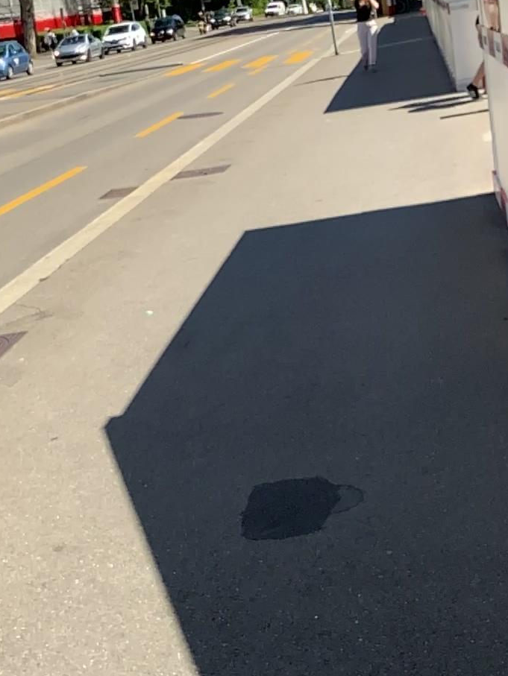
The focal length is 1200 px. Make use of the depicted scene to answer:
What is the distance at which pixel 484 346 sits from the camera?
473cm

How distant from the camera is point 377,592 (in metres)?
2.99

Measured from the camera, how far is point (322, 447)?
398 cm

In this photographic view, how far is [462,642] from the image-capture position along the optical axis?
2.70 metres

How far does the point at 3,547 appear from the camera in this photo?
3.69 metres

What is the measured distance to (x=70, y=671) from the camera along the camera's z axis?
9.56 ft

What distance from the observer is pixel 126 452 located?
422 cm

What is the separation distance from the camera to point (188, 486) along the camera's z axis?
3.84 m

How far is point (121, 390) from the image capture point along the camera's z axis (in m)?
5.08
